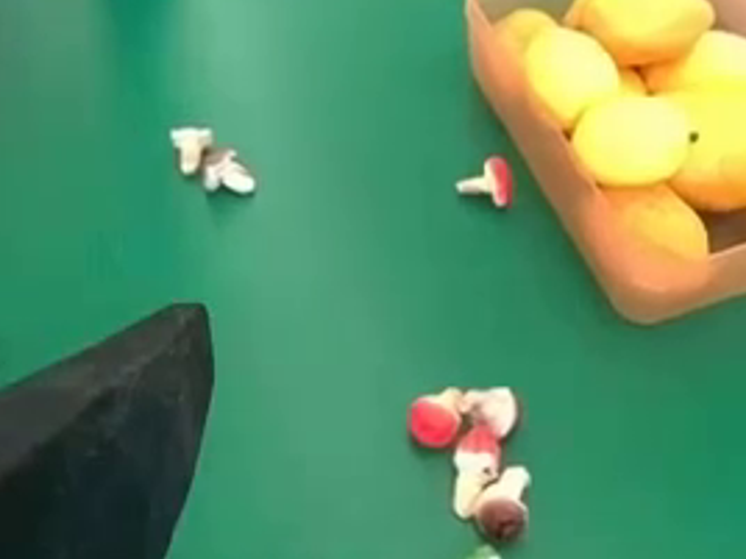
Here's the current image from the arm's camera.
Judging by the image, how wide do you think the yellow oval fruit at (627,140) is?
Answer:
~62 millimetres.
Camera distance of the yellow oval fruit at (627,140)?
Answer:
~484 millimetres.
